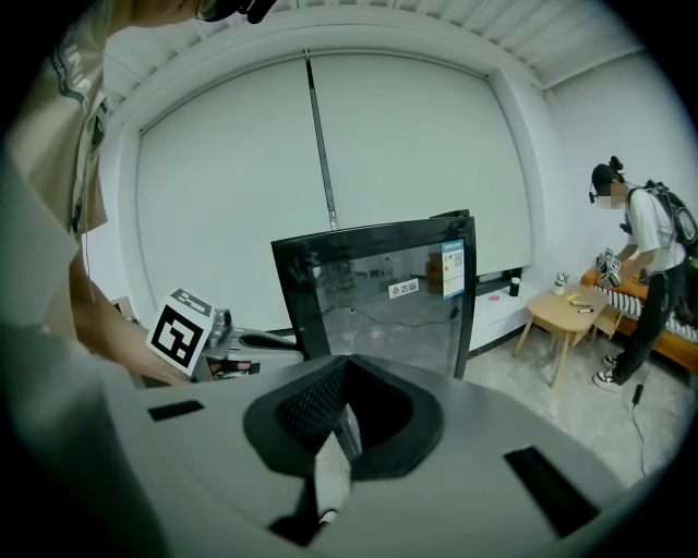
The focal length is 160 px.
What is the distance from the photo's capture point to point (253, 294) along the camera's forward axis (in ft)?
3.265

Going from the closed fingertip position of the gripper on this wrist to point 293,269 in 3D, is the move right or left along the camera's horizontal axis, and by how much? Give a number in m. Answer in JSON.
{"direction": "left", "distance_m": 0.066}

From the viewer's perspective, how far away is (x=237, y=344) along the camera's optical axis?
0.178m

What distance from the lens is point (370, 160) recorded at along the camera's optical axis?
90.1cm

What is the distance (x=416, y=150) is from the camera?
0.890 metres

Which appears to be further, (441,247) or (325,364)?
(441,247)

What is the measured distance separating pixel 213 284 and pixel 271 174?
837 mm

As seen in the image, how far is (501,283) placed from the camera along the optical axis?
4.122 feet

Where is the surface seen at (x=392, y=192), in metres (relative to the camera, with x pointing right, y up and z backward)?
(0.272, 0.513, -0.951)

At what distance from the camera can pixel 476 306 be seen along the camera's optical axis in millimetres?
1080

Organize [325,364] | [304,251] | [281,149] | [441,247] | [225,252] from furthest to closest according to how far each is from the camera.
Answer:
[225,252], [281,149], [441,247], [304,251], [325,364]

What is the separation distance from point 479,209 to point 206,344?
1511mm

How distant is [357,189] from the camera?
93.9 centimetres

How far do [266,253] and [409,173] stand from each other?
103.7 centimetres

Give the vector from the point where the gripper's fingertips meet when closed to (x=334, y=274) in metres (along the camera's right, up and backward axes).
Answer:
(-0.013, 0.053, -0.122)

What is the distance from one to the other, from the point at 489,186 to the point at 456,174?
32.5 centimetres

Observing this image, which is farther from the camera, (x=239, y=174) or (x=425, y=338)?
(x=239, y=174)

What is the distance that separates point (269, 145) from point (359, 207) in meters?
0.699

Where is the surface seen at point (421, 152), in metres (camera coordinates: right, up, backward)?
(0.483, 0.811, -0.891)

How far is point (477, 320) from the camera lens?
97.1 cm

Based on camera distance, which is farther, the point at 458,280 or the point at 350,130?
the point at 350,130

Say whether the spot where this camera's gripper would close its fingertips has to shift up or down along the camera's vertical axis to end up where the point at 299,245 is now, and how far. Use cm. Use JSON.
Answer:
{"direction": "up", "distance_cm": 9.0}

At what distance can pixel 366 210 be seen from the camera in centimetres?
97.1

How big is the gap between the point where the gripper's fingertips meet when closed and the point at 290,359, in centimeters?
12.6

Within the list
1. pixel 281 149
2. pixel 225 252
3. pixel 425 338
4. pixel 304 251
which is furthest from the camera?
pixel 225 252

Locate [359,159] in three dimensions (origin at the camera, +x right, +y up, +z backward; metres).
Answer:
(0.066, 0.711, -0.898)

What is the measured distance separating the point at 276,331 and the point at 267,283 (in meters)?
0.395
